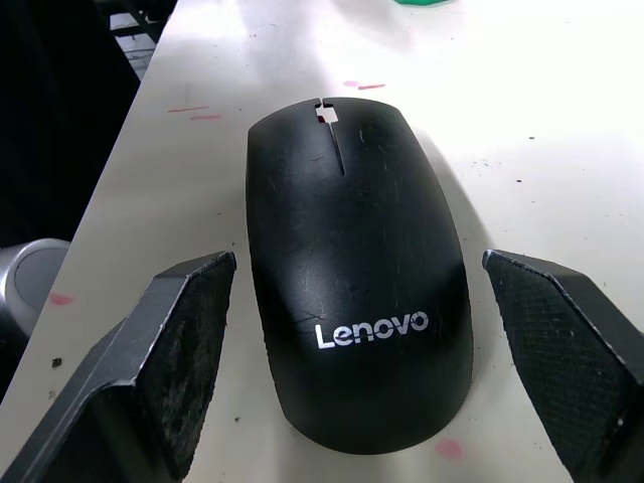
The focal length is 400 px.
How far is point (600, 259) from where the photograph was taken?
0.122 meters

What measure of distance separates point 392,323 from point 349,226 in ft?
0.089

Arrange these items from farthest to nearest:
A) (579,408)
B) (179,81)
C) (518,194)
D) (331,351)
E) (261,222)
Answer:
(179,81) > (518,194) > (261,222) > (331,351) > (579,408)

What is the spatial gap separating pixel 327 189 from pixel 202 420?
6.4 cm

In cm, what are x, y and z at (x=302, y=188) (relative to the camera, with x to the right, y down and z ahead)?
(-0.6, -1.3, 11.3)

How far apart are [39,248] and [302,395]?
28.6 centimetres

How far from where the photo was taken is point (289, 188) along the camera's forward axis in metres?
0.115

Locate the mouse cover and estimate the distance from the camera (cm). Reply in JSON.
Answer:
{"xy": [357, 283], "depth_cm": 9.4}

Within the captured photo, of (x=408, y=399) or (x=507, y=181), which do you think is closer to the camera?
(x=408, y=399)

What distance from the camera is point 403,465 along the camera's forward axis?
93mm

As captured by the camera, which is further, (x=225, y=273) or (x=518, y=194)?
(x=518, y=194)

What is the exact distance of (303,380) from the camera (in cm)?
9.2

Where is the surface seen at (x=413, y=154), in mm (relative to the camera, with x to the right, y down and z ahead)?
(29, -26, 126)

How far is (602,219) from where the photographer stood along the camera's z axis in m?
0.132

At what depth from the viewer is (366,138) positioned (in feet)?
0.406

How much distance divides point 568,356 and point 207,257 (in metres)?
0.081

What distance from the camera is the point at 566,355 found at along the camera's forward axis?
2.70 inches

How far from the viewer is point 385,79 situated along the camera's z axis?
20.4cm
